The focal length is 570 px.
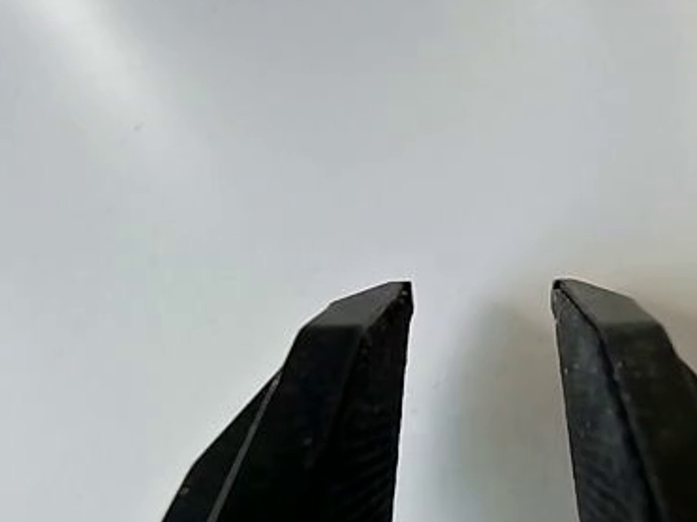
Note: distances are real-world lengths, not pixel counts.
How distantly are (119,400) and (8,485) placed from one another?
0.024 m

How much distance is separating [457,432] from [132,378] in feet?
0.258

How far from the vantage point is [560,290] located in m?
0.083

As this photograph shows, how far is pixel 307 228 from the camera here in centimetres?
15.6

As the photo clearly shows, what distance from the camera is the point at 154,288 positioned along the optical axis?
0.158 metres

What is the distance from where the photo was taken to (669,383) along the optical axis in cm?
5.9

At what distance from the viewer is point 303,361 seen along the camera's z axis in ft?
0.233

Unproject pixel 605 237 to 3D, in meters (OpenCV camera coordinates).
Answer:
(0.058, -0.005, 0.121)

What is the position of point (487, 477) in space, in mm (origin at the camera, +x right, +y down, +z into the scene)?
(22, 35, 90)

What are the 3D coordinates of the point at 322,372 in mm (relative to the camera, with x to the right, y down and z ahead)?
(-3, 13, 69)

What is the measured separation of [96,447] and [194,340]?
0.028 metres

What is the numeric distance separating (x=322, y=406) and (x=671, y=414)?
0.126 ft

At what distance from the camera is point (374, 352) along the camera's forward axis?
7.5cm

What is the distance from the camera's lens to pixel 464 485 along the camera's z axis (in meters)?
0.090

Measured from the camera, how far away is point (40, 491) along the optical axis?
0.127 meters

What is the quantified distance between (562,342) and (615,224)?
55mm

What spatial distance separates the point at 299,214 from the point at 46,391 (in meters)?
0.070

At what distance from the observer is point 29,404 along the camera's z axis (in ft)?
0.473
